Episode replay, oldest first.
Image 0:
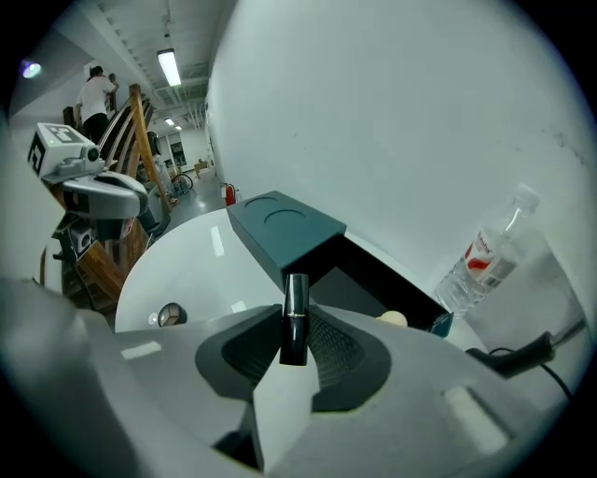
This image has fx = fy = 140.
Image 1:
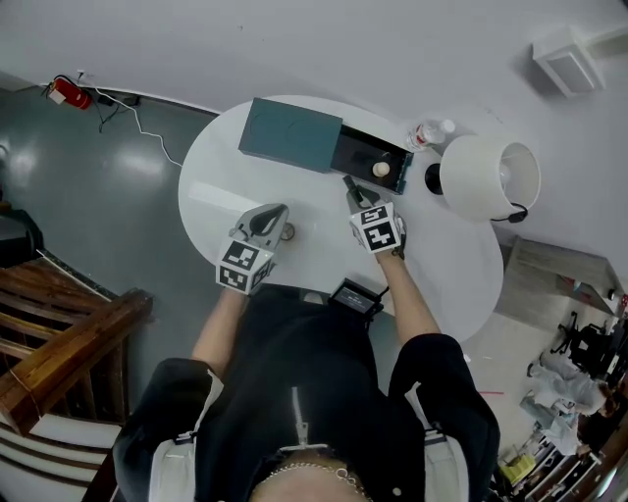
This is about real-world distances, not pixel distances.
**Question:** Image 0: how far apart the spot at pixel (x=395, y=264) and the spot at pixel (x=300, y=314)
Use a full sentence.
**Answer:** The Euclidean distance from the spot at pixel (x=395, y=264) to the spot at pixel (x=300, y=314) measures 0.262 meters.

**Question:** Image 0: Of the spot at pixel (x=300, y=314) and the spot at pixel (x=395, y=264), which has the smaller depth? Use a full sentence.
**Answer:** Comparing how far the spot at pixel (x=300, y=314) and the spot at pixel (x=395, y=264) are from the camera, the nearer is the spot at pixel (x=300, y=314).

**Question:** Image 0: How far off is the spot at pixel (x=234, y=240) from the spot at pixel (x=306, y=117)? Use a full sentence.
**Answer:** The actual distance between the spot at pixel (x=306, y=117) and the spot at pixel (x=234, y=240) is close to 0.391 meters.

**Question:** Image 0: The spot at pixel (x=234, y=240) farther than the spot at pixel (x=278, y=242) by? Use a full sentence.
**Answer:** The additional distance from the camera to the spot at pixel (x=234, y=240), beyond the spot at pixel (x=278, y=242), is 0.114 meters.

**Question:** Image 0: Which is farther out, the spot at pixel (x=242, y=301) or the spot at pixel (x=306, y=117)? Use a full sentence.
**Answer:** From the camera's viewpoint, the farther of the spot at pixel (x=242, y=301) and the spot at pixel (x=306, y=117) is the spot at pixel (x=306, y=117).

